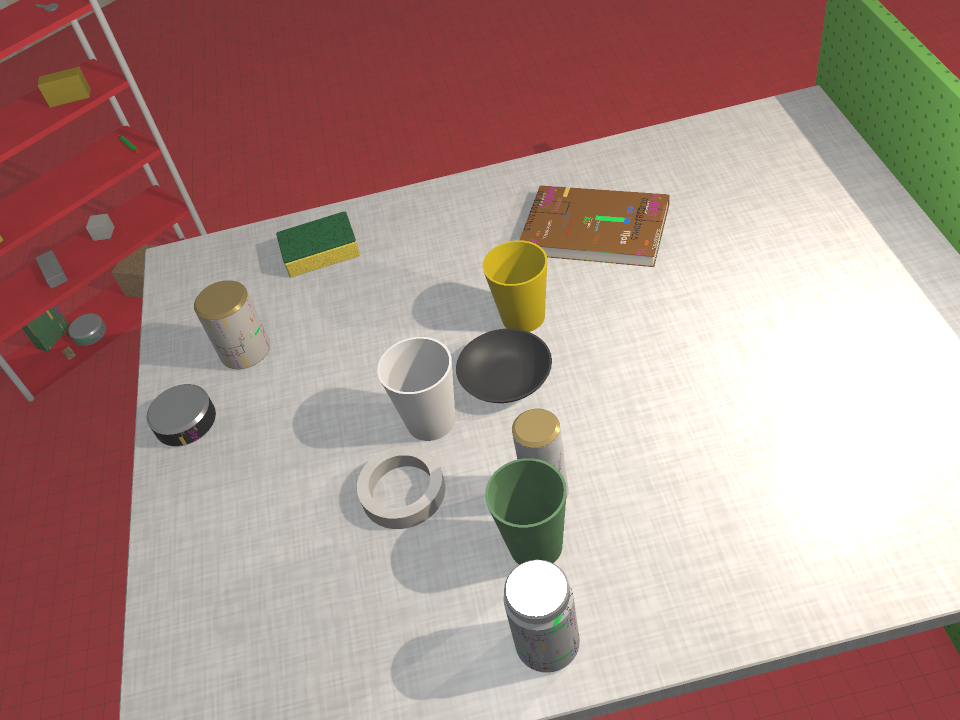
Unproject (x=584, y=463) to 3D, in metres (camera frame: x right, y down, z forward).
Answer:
(0.127, 0.126, 1.160)

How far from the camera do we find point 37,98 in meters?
2.118

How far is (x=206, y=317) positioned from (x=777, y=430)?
74.5 cm

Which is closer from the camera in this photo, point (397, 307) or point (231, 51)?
point (397, 307)

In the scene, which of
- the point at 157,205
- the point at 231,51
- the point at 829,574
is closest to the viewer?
the point at 829,574

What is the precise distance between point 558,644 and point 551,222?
2.247 ft

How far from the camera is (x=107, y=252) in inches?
91.27

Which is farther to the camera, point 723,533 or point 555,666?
point 723,533

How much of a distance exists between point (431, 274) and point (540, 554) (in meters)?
0.527

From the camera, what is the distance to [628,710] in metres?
1.614

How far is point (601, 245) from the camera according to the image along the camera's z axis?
1.379m

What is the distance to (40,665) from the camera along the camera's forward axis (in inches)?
71.99

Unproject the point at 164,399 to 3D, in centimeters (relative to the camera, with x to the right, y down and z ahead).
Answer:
(-42.3, 5.3, 128.2)

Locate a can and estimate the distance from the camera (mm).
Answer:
(232, 324), 1280 mm

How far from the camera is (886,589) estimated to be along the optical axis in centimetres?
100.2

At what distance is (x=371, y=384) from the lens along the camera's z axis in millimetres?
1294

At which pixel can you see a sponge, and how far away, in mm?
(317, 244), 1448 mm

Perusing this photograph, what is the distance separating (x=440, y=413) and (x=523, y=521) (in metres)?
0.172

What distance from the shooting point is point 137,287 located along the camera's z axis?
8.013 ft
